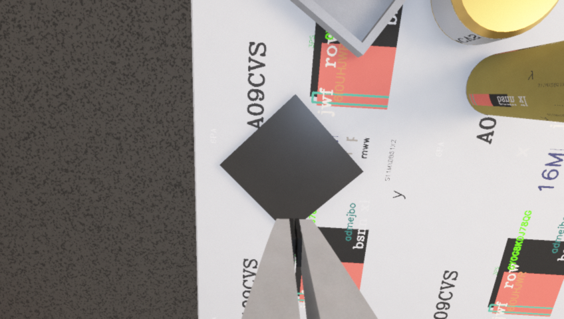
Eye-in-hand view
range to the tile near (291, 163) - 25.4 cm.
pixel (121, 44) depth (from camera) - 111.1 cm.
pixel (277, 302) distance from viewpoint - 7.9 cm.
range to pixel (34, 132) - 120.7 cm.
